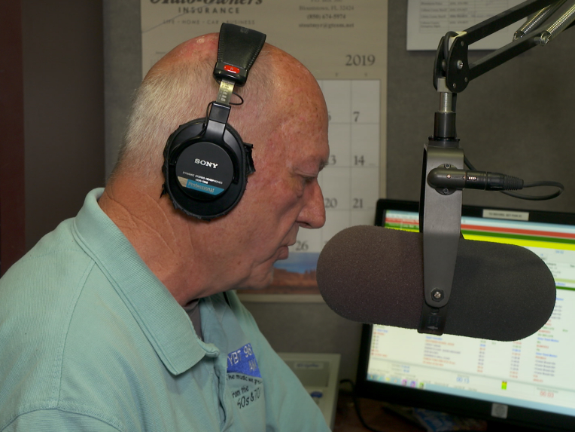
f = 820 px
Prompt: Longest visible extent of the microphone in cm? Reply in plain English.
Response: Roughly 20.0 centimeters.

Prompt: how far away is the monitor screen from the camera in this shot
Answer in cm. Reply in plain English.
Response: Looks like 102.8 centimeters.

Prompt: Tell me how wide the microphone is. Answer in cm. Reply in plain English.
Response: 8.2 centimeters

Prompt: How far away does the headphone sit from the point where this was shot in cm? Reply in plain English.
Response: Its depth is about 72.9 centimeters.

